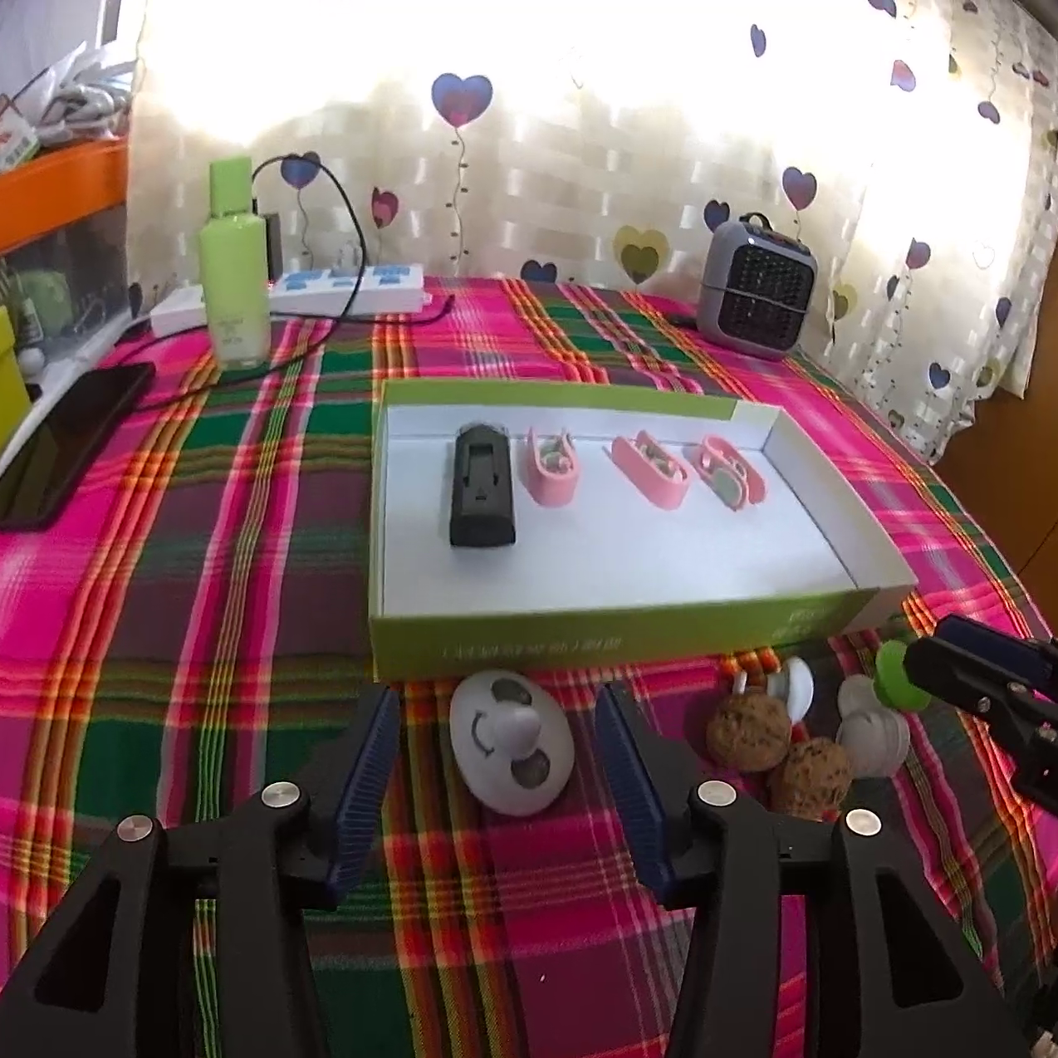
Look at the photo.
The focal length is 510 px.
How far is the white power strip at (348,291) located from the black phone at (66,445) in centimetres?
25.2
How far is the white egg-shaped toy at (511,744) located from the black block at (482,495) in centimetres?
10.4
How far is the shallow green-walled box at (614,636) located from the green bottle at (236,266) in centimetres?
31.3
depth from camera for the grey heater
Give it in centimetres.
38.8
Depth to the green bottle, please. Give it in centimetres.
25.8
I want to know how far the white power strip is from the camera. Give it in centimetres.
36.7
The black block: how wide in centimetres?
2.5
